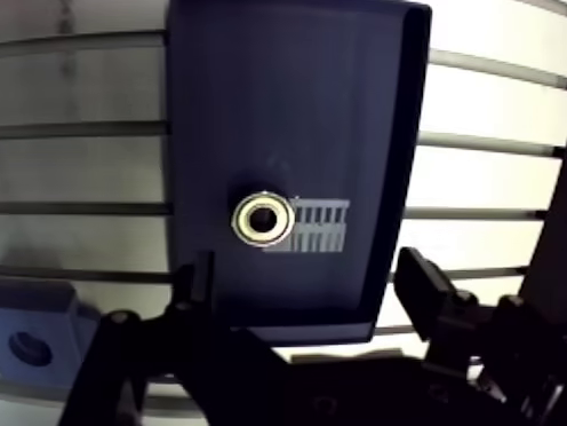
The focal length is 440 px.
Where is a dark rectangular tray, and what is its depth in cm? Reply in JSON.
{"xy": [297, 97], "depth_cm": 22.5}
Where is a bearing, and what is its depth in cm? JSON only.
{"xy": [263, 217], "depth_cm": 25.3}
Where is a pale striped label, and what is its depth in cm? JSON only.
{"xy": [322, 225], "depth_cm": 25.9}
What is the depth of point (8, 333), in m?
0.272
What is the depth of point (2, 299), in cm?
27.0
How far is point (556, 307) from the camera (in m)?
1.607
